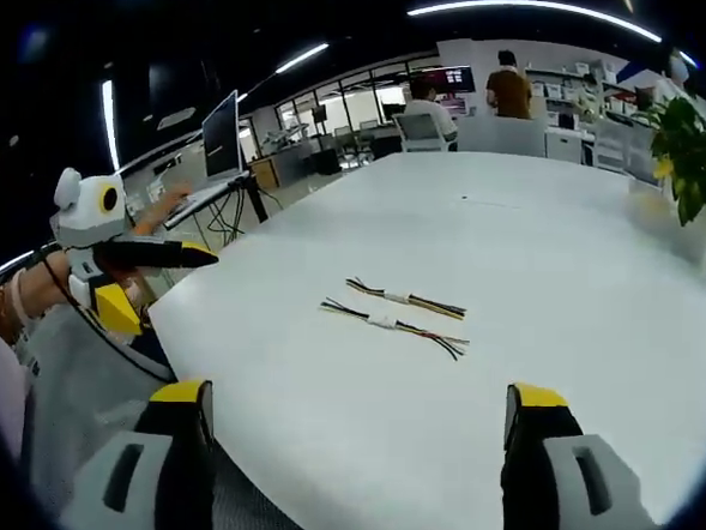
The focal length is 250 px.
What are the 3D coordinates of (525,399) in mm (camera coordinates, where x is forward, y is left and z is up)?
(72, -68, -52)

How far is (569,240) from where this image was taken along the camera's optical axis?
29.7cm

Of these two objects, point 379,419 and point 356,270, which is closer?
point 379,419

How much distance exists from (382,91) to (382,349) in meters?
6.107

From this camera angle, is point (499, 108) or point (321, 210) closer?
point (321, 210)

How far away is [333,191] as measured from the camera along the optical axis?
0.776 metres

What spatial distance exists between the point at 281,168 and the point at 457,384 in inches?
206.89

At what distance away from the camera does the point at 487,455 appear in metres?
0.125

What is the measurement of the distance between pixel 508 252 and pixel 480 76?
5300 millimetres

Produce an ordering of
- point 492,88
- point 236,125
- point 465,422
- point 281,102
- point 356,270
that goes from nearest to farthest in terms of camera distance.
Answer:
point 465,422 → point 356,270 → point 236,125 → point 492,88 → point 281,102

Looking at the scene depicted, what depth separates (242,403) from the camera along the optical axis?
0.695ft

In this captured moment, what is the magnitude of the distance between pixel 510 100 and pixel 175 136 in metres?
6.458

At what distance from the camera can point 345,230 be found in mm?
491

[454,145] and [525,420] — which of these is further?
[454,145]

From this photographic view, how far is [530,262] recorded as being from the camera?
0.286 metres

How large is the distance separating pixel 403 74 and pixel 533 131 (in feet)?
16.809

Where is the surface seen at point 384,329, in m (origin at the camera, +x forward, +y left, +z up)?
(0.261, -0.033, -0.068)

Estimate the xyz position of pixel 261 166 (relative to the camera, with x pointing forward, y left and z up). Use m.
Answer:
(4.724, 1.874, 2.057)

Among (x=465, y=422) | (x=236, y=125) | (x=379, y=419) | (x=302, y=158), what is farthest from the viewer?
(x=302, y=158)

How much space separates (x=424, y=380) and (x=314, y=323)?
14.7 cm

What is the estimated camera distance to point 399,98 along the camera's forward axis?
184.39 inches

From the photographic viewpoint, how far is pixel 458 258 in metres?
0.332

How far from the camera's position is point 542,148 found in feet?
2.647
